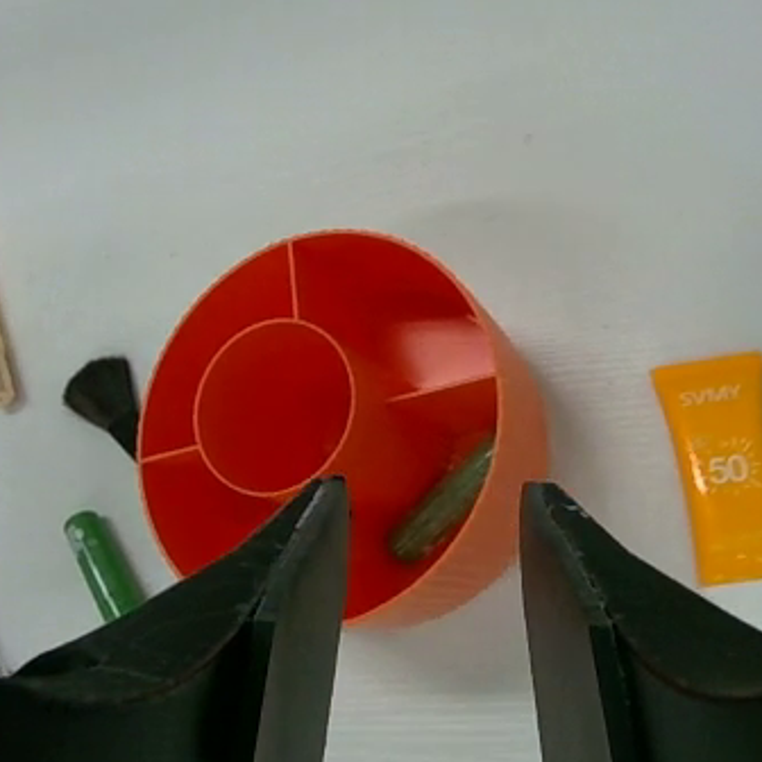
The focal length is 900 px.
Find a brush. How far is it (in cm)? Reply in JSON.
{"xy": [103, 388], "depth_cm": 46.3}
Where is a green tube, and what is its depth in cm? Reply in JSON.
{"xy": [112, 583], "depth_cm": 43.0}
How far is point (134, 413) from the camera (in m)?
0.460
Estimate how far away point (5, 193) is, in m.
0.545
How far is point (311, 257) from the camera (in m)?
0.347
